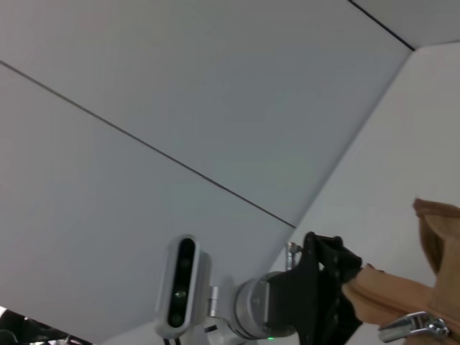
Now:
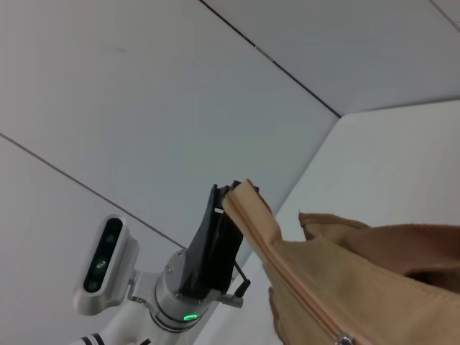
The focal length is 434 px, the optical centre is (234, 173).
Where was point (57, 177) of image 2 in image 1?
[114, 134]
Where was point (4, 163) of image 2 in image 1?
[61, 122]
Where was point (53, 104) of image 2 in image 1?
[103, 57]
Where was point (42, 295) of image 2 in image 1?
[110, 248]
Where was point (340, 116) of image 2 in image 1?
[414, 49]
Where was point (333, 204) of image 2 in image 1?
[409, 153]
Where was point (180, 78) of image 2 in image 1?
[233, 18]
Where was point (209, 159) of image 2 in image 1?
[267, 107]
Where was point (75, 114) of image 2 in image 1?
[126, 66]
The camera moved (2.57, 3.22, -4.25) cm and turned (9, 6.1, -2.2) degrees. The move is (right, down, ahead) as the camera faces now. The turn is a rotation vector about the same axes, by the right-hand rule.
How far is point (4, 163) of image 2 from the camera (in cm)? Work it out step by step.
In image 1: (61, 122)
Lens distortion: small
With the camera's turn undone = (61, 122) rotated by (-9, -6.1, 2.2) degrees = (7, 182)
Shift in y = 182 − 163 = 19 px
Pixels from centre = 182 − 173 = 9 px
Depth = (focal length × move down − pixels from centre × move ahead) / shift = (434 × 3.22 − 9 × (-4.25)) / 19 = (1397.48 − (-38.25)) / 19 = 1435.73 / 19 = 75.6 cm
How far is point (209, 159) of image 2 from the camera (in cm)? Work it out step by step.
In image 1: (267, 107)
Lens distortion: small
With the camera's turn undone = (267, 107) rotated by (-9, -6.1, 2.2) degrees = (222, 176)
Shift in y = 176 − 159 = 17 px
Pixels from centre = 176 − 173 = 3 px
Depth = (focal length × move down − pixels from centre × move ahead) / shift = (434 × 3.22 − 3 × (-4.25)) / 17 = (1397.48 − (-12.75)) / 17 = 1410.23 / 17 = 83.0 cm
